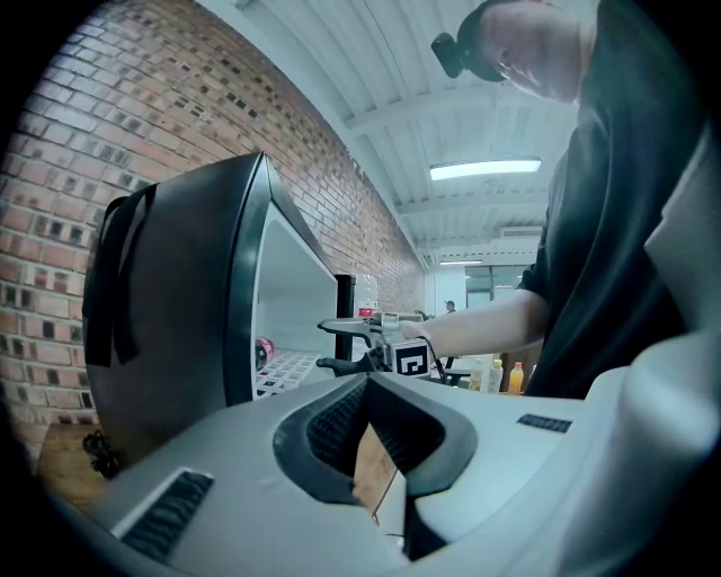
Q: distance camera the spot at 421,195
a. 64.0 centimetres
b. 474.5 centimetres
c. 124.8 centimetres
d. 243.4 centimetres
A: d.
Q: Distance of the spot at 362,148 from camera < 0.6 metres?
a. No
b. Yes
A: a.
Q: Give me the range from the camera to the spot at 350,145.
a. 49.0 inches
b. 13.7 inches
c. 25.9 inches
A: a.
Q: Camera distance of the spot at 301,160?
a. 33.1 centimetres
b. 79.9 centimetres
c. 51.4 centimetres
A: b.
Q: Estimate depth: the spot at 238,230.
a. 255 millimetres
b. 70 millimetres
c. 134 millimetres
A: b.
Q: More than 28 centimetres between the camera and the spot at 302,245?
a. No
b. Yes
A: a.
